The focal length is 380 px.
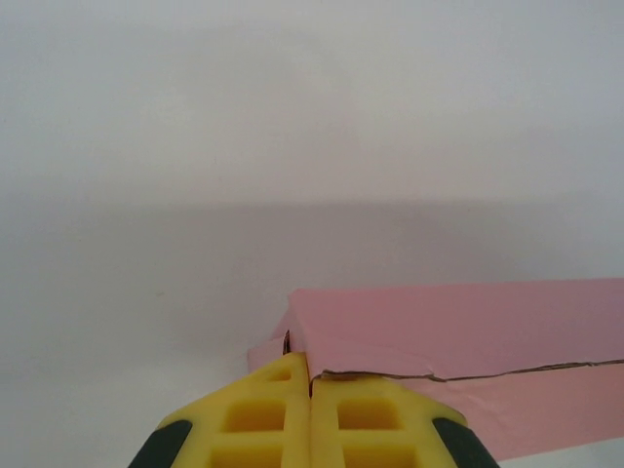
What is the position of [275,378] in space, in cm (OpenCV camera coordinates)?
(-0.7, 3.0, 8.0)

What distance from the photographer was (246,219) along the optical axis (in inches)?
8.28

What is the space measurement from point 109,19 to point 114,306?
0.171 meters

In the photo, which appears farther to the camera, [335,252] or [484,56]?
[484,56]

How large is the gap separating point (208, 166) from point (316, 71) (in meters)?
0.097

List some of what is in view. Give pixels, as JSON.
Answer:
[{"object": "box", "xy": [458, 326]}]

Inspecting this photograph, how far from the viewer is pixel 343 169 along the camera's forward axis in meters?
0.232

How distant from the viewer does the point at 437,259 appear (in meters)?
0.229

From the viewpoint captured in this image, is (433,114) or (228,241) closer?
(228,241)

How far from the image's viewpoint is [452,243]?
23.4 cm

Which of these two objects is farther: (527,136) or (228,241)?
(527,136)

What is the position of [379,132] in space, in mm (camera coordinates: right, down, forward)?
(46, -65, 245)

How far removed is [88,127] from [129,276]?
0.086 meters

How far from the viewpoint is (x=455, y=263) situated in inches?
9.08

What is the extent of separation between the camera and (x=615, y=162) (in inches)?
11.15

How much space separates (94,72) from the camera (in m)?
0.215

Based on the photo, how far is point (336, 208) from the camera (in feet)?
0.735

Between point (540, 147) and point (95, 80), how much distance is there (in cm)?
29.4
